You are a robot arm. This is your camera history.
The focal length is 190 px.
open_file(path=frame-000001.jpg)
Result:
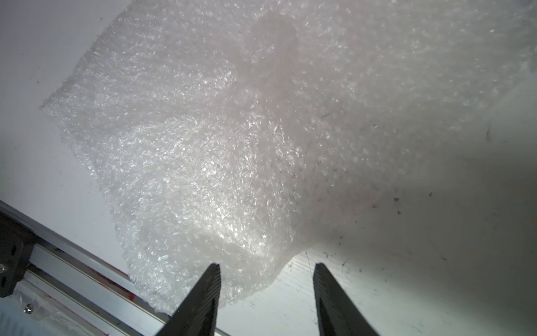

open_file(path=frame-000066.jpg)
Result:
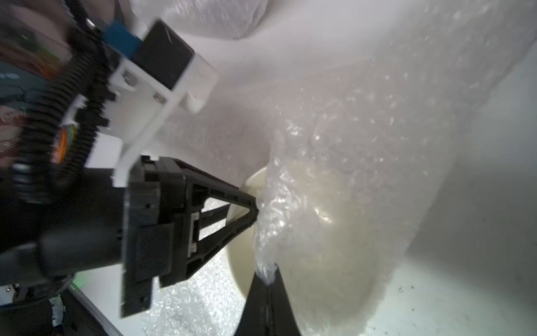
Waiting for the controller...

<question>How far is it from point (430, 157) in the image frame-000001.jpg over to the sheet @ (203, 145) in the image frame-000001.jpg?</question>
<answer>19.7cm</answer>
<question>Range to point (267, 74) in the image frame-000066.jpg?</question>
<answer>23.6cm</answer>
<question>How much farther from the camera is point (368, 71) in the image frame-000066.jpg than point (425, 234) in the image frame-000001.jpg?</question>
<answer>4.9cm</answer>
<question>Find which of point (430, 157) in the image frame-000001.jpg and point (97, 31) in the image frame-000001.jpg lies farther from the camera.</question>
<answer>point (97, 31) in the image frame-000001.jpg</answer>
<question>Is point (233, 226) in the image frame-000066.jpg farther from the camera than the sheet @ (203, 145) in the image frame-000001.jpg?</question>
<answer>no</answer>
